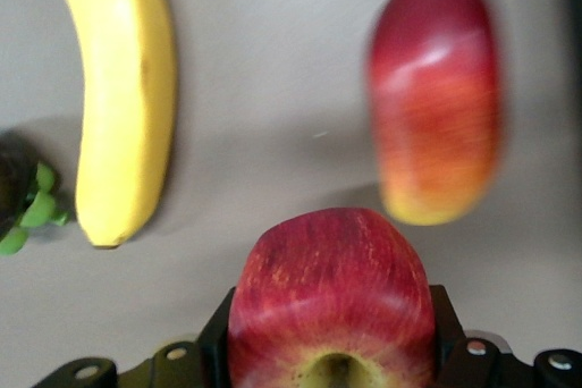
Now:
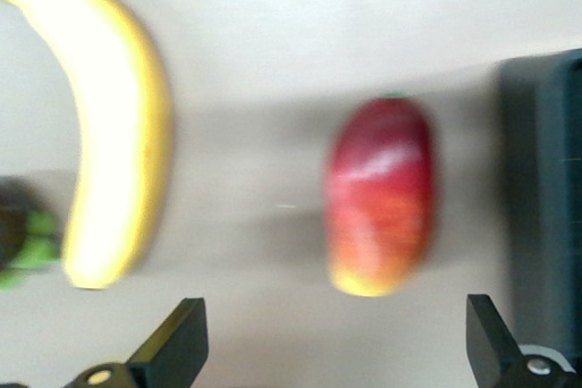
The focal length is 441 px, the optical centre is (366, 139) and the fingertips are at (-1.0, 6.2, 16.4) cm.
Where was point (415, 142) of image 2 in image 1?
[473, 16]
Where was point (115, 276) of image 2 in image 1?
[125, 225]
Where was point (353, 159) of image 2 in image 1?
[397, 46]
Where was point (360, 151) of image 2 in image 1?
[405, 35]
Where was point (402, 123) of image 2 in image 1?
out of view
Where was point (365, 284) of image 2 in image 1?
[428, 205]
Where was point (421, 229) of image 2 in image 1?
[491, 124]
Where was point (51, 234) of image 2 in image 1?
[54, 189]
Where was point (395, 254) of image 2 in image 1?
[462, 159]
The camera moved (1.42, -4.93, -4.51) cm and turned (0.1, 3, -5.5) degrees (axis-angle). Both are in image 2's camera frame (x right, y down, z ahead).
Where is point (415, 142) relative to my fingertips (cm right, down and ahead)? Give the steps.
Match in image 1: (473, 16)
Lens distortion: small
Without the rotation = (473, 16) rotated by (-0.1, -3, 5.5) degrees = (460, 28)
Parallax in y = 28 - 142 = -114 px
Pixels from centre = 28 - 139 = -111 px
Depth = (focal length · move down - pixels from centre · move ahead) / parallax = (441 · (-4.93) - (-111) · (-4.51)) / (-114) = (-2174.13 - 500.61) / (-114) = -2674.74 / (-114) = 23.5 cm
Right of the camera = (x - centre x) · depth / focal length = (415 - 366) · 23.5 / 441 = 2.6 cm
Down from the camera = (y - centre y) · depth / focal length = (142 - 139) · 23.5 / 441 = 0.2 cm
From the fingertips = (right, down, depth) - fingertips = (2.6, 0.2, 23.5) - (-1.0, 6.2, 16.4) = (3.6, -6.0, 7.1) cm
Would the fingertips close on that exact spot? no
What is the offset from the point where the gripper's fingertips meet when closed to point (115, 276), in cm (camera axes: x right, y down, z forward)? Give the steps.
Match in image 1: (125, 225)
Lens distortion: small
Without the rotation = (125, 225) rotated by (-0.1, -3, 5.5) degrees = (87, 203)
Parallax in y = 203 - 276 = -73 px
Pixels from centre = 203 - 139 = 64 px
Depth = (focal length · move down - pixels from centre · move ahead) / parallax = (441 · (-4.93) - 64 · (-4.51)) / (-73) = (-2174.13 - (-288.64)) / (-73) = -1885.49 / (-73) = 25.8 cm
Right of the camera ≈ -14.9 cm
Down from the camera ≈ 8.1 cm
From the fingertips = (right, down, depth) - fingertips = (-14.9, 8.1, 25.8) - (-1.0, 6.2, 16.4) = (-13.9, 1.9, 9.4) cm
Would the fingertips close on that exact spot? no
